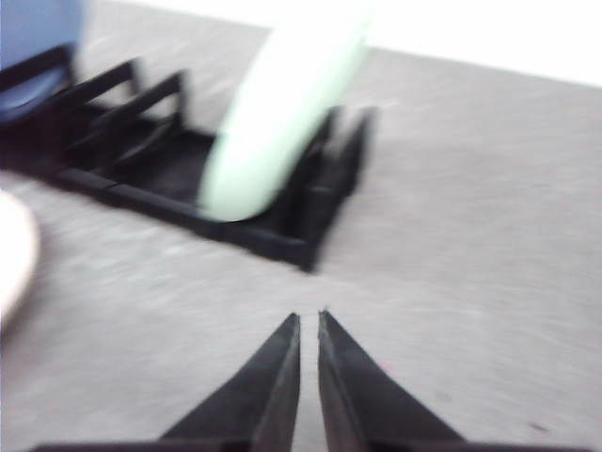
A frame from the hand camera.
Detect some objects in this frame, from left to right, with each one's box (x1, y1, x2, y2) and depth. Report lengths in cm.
black dish rack: [0, 47, 374, 271], 31.8 cm
blue plate: [0, 0, 83, 123], 35.6 cm
light green plate: [198, 2, 369, 221], 20.5 cm

